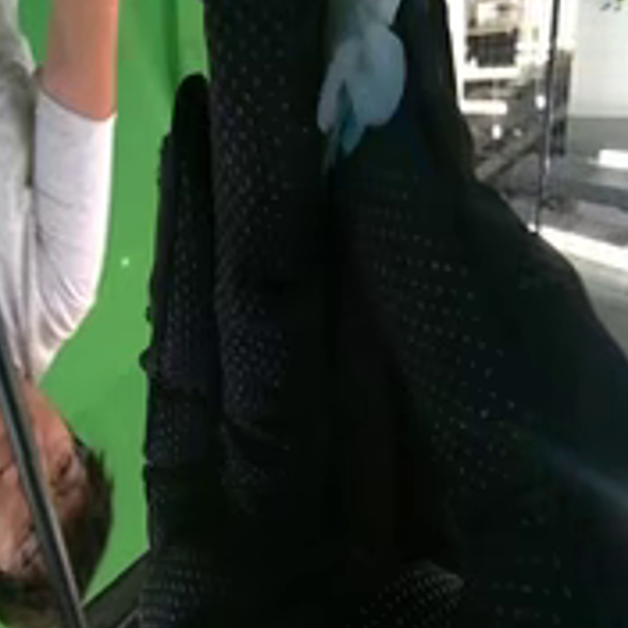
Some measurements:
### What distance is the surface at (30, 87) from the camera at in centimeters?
59.8

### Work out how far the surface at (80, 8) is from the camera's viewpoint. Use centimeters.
54.7

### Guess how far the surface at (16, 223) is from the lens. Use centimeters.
58.7

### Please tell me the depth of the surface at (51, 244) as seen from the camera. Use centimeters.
61.7

